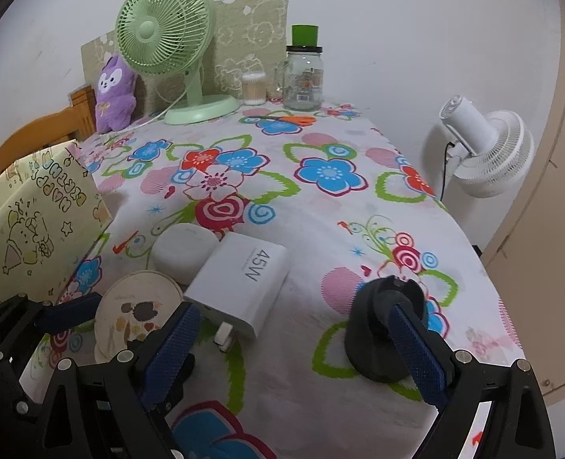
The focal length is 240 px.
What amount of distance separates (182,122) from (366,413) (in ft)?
1.699

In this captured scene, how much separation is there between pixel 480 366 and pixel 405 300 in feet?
0.282

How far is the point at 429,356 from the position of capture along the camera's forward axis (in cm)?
6.5

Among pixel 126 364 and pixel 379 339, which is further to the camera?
pixel 379 339

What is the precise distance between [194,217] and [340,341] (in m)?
0.160

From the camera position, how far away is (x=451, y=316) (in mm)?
134

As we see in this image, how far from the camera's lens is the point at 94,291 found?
0.150m

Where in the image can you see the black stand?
[384,335]

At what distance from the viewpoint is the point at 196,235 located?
169mm

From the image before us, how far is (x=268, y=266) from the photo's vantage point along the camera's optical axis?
140 mm

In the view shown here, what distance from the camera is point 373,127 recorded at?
0.398 metres

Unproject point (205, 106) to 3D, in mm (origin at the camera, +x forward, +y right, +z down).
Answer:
(444, -162, -256)

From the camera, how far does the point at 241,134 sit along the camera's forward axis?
0.359 meters

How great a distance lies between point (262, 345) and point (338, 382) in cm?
4.8

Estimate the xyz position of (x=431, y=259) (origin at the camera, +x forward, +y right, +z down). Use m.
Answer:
(0.173, 0.122, 0.024)

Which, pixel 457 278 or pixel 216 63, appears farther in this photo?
pixel 216 63

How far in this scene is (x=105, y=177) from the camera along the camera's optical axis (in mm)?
288

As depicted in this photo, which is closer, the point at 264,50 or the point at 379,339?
the point at 379,339
